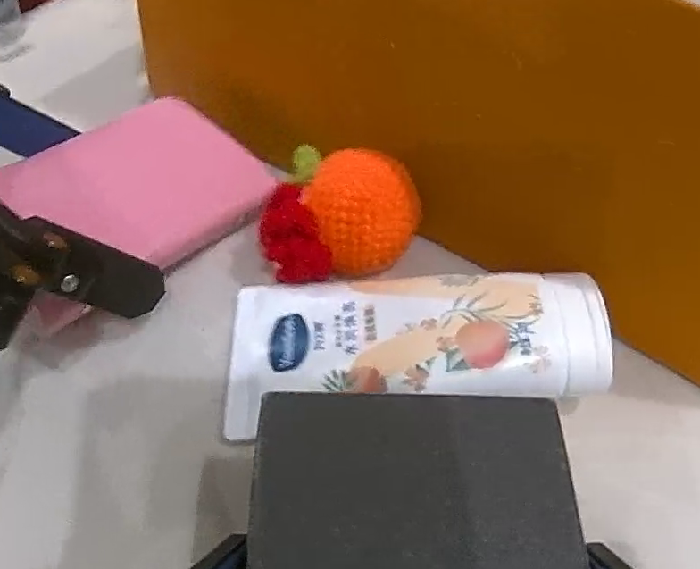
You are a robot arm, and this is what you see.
Checking the surface at (470, 220) against the surface at (56, 413), the farther from the camera turns out to be the surface at (470, 220).
The camera sees the surface at (92, 522) at a depth of 7 in.
The distance from the camera to the surface at (119, 223) is 9 in.
The estimated distance from the surface at (119, 223) to the surface at (470, 220) is 5 in.
From the lens, the surface at (462, 332) is about 7 in away.
Measured from the camera, the surface at (359, 53) is 8 in away.
Looking through the camera, the surface at (413, 166) is about 9 in away.
